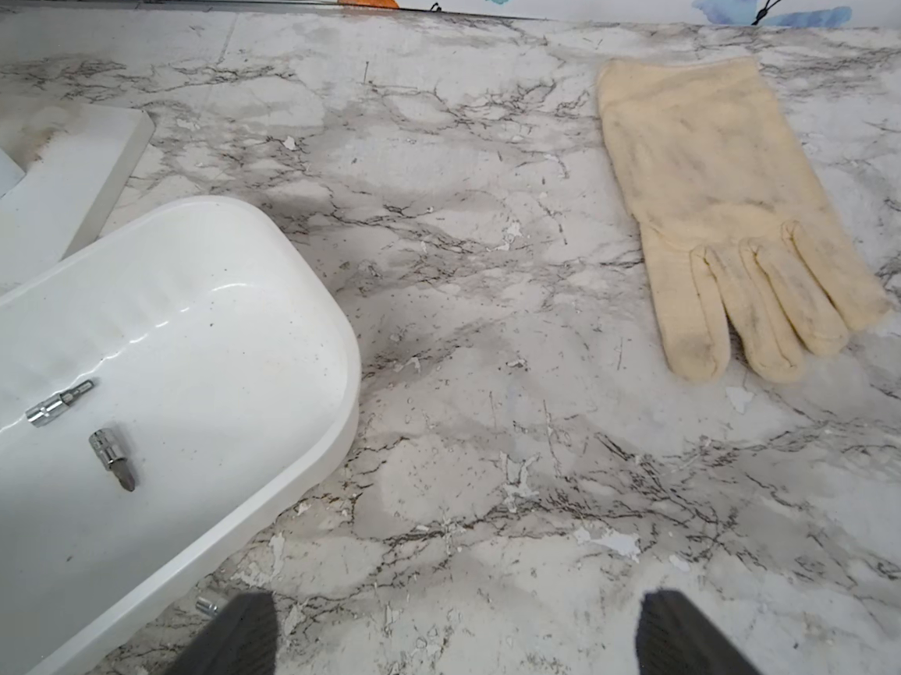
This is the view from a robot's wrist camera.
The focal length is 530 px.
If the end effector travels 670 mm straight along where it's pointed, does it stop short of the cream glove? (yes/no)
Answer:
no
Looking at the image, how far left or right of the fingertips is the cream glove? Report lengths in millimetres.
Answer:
right by 186
